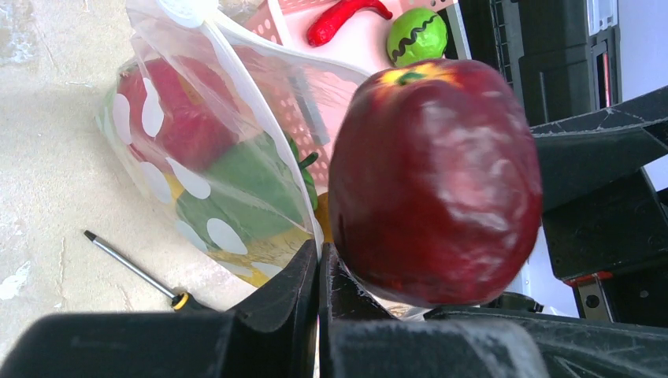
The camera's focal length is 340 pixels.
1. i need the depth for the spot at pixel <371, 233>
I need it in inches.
4.3 in
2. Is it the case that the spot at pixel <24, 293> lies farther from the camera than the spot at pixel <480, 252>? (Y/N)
Y
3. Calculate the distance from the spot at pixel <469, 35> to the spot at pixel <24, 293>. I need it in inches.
23.8 in
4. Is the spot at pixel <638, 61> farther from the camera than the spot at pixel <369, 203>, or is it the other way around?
The spot at pixel <638, 61>
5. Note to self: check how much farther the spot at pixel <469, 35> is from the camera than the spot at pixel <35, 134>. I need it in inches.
10.3 in
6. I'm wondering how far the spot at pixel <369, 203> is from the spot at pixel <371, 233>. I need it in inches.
0.4 in
